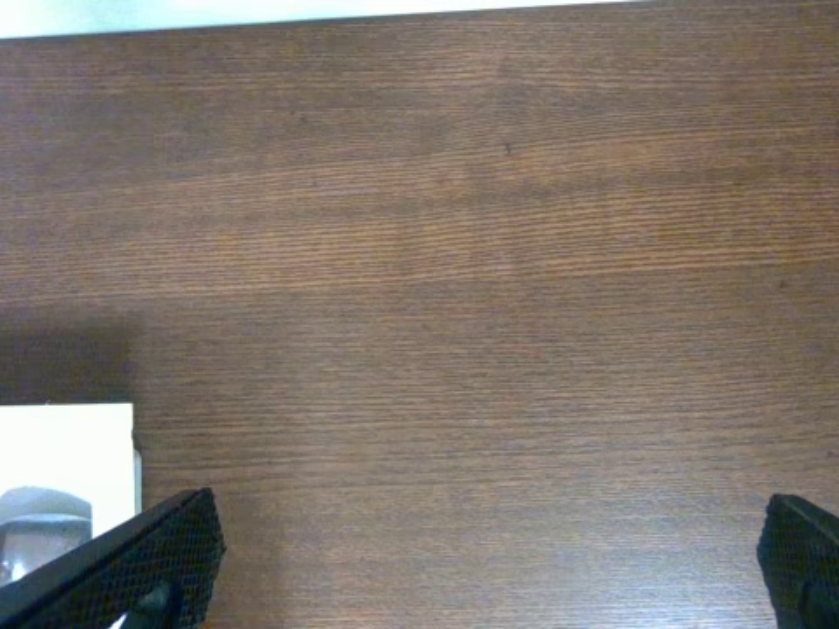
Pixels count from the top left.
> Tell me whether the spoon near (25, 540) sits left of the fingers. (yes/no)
Yes.
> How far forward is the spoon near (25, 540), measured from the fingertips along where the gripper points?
5.3 in.
